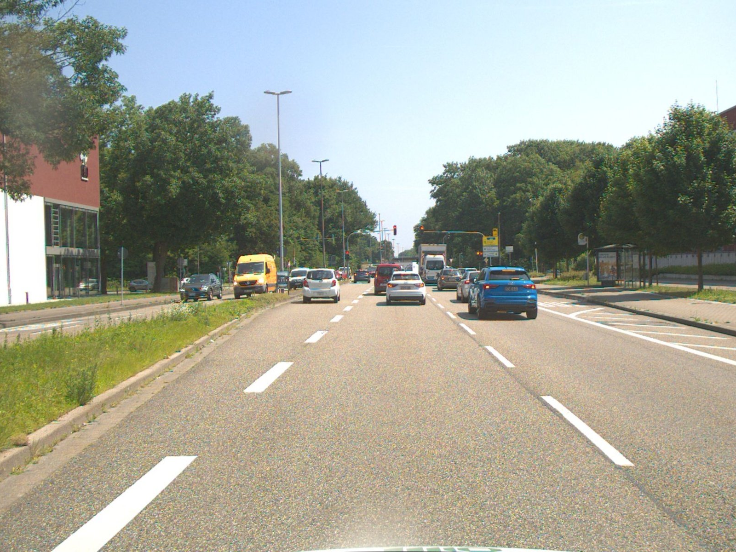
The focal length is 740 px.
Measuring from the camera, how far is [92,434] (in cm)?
700

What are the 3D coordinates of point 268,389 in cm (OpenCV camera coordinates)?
(-125, 137, 946)

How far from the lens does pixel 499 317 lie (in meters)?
22.8

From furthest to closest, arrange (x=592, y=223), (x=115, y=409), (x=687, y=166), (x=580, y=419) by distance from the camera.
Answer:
(x=592, y=223), (x=687, y=166), (x=115, y=409), (x=580, y=419)

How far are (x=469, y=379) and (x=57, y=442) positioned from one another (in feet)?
18.2

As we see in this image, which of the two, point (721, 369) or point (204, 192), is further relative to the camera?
point (204, 192)

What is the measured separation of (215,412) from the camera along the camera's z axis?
26.3 ft

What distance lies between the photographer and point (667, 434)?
6791 mm

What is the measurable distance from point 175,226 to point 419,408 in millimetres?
59058

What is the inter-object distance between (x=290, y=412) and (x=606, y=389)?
161 inches

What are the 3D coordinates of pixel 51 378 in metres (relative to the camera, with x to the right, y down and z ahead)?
(-3.56, 1.10, 8.56)

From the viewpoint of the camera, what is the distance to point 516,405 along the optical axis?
326 inches

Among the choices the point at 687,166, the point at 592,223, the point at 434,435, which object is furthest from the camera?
the point at 592,223

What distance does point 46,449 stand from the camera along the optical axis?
633 centimetres

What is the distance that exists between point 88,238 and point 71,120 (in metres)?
37.9

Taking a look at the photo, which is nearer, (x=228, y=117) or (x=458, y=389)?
(x=458, y=389)

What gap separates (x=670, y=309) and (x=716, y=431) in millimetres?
18017

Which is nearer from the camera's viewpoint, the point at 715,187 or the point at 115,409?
the point at 115,409

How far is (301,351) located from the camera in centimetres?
1388

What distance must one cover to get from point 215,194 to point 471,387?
5408cm

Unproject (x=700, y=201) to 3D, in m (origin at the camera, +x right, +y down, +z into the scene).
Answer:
(14.32, -3.08, 31.38)

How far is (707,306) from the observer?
24313 mm

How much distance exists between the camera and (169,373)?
36.4ft
